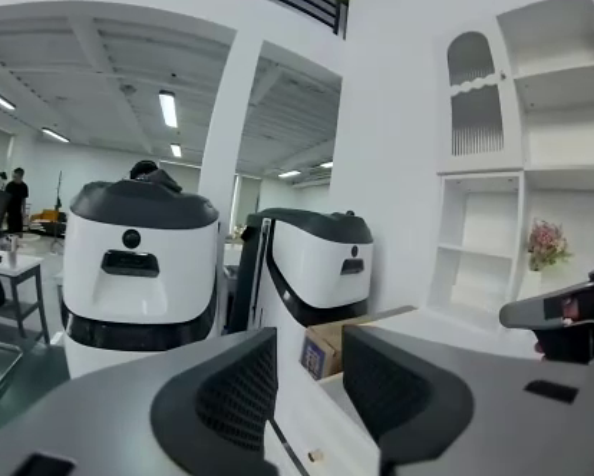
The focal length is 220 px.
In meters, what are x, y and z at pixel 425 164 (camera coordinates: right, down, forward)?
(0.657, -0.376, 0.970)

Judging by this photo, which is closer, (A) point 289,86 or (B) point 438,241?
(B) point 438,241

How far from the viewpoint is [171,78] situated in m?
2.064

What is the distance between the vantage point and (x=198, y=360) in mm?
78

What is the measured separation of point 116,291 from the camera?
519 millimetres

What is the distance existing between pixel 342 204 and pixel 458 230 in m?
0.887

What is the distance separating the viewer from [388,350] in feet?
0.272

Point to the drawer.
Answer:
(317, 465)

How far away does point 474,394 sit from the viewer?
0.150 ft

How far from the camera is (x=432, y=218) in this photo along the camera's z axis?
931 millimetres

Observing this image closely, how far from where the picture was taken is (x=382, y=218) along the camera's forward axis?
3.986 feet

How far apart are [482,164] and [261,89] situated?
7.886 feet

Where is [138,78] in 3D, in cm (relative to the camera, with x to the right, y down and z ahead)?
(-194.5, -188.3, 191.0)

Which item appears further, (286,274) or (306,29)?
(306,29)

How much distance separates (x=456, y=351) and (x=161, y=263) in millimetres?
676

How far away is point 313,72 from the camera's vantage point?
1.627 metres

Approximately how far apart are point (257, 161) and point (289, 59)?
13.426ft

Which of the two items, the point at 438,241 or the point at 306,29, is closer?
the point at 438,241
